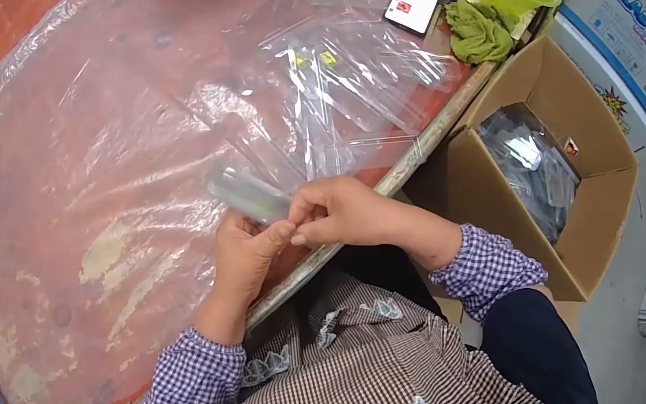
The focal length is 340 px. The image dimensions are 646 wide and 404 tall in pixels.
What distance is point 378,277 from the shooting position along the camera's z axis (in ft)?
4.221

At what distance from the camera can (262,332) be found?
47.8 centimetres

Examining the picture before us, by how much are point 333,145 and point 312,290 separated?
24.5cm

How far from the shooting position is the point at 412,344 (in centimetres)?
28.0

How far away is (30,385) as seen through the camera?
1.085 ft

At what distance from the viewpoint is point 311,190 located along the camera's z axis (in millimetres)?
331

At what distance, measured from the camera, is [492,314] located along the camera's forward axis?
12.51 inches

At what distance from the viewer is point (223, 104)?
1.461 ft

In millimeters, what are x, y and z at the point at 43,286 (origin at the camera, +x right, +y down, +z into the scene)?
(-417, 134, 374)

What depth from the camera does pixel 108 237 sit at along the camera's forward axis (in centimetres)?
40.1

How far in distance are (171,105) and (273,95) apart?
15.2 cm

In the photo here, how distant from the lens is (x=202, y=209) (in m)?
0.415

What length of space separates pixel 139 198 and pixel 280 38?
312mm

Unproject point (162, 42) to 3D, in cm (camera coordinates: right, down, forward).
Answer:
(-25.2, -26.9, 46.9)

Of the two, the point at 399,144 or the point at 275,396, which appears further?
the point at 399,144

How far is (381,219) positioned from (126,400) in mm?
407

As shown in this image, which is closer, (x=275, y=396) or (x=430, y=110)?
(x=275, y=396)

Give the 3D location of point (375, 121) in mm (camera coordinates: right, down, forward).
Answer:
(74, -108, 447)

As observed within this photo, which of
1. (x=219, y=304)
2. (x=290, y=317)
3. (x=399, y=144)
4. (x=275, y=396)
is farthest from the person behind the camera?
(x=290, y=317)

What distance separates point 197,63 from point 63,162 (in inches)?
10.64

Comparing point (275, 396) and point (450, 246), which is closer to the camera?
point (275, 396)

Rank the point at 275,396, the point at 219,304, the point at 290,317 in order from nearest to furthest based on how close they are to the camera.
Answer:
the point at 275,396 → the point at 219,304 → the point at 290,317

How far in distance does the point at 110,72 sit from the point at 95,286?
352 mm
